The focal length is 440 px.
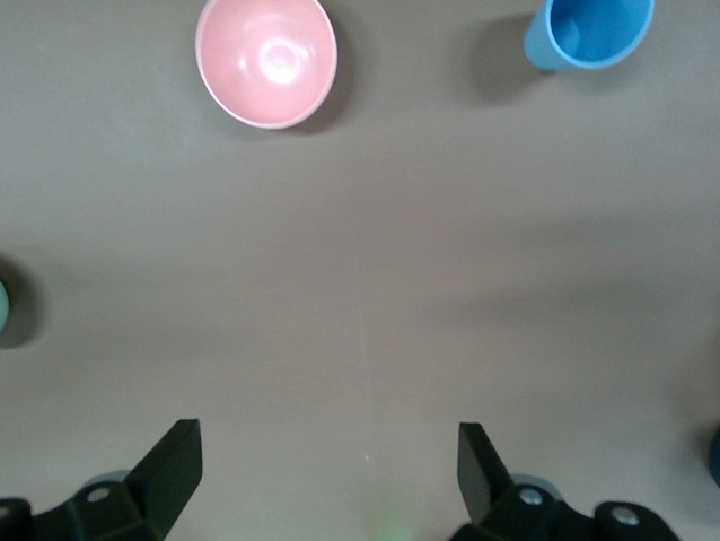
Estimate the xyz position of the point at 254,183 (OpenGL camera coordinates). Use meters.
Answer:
(-0.121, 0.099, -0.500)

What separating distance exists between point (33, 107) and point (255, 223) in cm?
27.9

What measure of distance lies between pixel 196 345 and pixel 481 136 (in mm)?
427

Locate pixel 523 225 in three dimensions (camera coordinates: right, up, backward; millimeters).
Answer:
(185, 51, -495)

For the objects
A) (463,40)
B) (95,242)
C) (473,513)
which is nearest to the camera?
(473,513)

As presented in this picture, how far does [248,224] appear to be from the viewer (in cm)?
51.3

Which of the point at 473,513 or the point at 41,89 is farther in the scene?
the point at 41,89

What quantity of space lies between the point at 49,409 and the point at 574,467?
72.3cm

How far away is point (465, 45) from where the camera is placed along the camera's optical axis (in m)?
0.450

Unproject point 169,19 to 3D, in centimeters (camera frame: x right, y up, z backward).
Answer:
(-20.1, 26.5, -45.9)

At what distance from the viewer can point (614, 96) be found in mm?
454

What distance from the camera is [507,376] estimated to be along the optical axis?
1.796 feet

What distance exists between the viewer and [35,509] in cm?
64.9

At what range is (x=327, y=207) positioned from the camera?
503 millimetres

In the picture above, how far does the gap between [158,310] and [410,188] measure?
34.6cm

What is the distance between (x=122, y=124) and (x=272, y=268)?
233mm

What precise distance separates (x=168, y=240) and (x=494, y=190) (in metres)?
0.386

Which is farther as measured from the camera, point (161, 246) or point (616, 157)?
point (161, 246)

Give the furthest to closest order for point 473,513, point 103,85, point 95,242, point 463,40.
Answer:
point 95,242 → point 103,85 → point 463,40 → point 473,513

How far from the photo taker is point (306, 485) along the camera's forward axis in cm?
61.1

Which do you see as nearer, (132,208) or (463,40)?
(463,40)

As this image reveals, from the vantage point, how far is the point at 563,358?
0.536m

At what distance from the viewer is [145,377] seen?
0.578m
